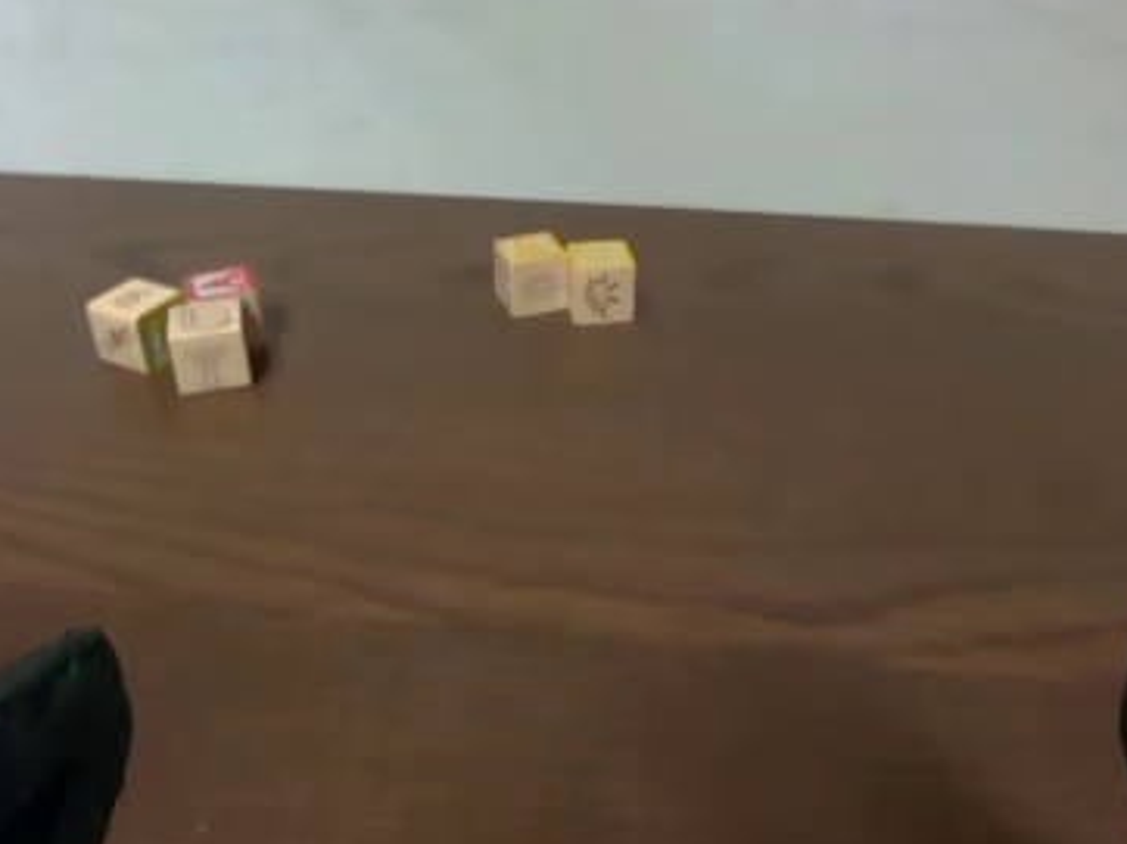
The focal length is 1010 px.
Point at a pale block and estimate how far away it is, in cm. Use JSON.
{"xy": [533, 269], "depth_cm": 48.3}
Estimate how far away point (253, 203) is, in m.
0.607
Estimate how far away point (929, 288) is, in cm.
52.5
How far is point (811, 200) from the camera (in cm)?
59.5
